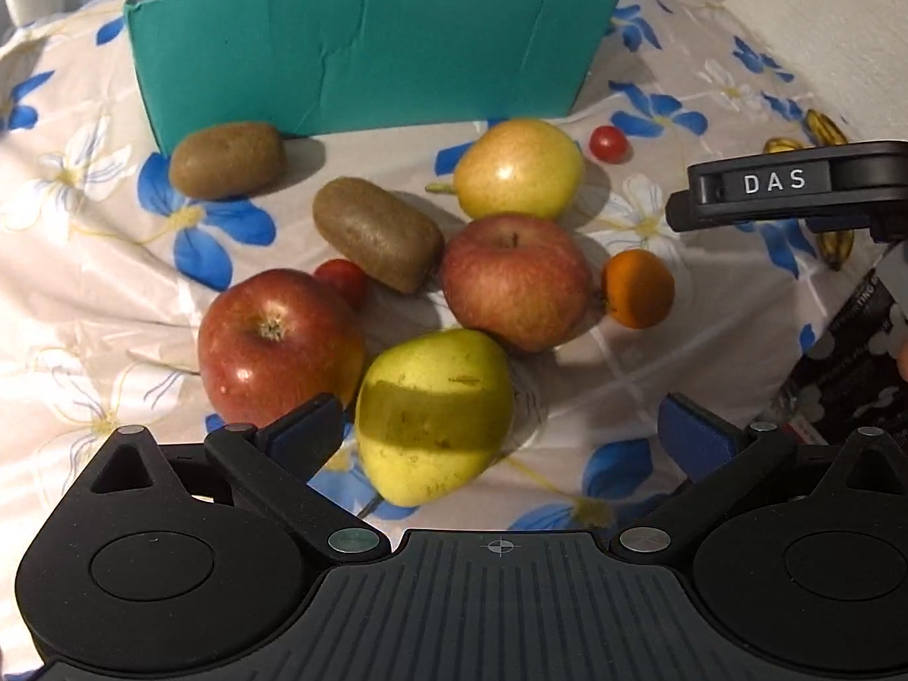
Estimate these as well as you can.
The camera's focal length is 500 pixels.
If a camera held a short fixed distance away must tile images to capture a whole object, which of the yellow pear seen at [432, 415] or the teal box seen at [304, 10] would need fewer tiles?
the yellow pear
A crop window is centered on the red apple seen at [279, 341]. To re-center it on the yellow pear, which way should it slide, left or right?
right
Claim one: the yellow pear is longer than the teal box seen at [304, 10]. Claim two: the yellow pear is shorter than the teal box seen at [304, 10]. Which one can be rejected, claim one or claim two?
claim one
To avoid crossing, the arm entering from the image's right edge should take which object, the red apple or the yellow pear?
the yellow pear
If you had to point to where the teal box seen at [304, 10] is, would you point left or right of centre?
left
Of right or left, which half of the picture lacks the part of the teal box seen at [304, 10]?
right
